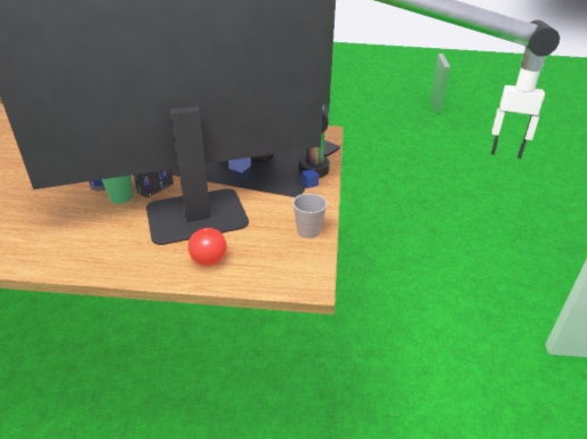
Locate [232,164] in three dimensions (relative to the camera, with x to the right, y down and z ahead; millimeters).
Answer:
(-168, -151, 1296)

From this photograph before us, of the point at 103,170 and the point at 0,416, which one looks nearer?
the point at 103,170

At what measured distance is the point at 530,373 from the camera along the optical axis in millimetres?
1821

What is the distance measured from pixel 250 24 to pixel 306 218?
1.353 ft

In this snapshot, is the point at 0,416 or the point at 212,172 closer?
the point at 212,172

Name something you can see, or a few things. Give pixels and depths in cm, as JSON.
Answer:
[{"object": "cup", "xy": [310, 220], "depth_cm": 102.7}, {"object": "monitor", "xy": [157, 79], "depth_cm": 91.2}]

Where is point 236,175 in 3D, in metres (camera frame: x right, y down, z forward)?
(-0.153, -0.122, 1.283)

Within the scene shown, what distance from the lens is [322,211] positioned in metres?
1.02

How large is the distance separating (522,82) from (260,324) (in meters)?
1.38

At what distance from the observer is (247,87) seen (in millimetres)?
981

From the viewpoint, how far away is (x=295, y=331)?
1.98 metres

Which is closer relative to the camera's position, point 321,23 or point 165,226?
point 321,23

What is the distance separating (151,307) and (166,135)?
1283mm

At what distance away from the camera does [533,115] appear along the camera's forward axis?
1142 mm

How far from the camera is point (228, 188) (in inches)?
47.74

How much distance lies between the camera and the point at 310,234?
105.8 cm

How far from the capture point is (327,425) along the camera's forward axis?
1655 millimetres

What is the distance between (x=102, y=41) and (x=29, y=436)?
4.609ft
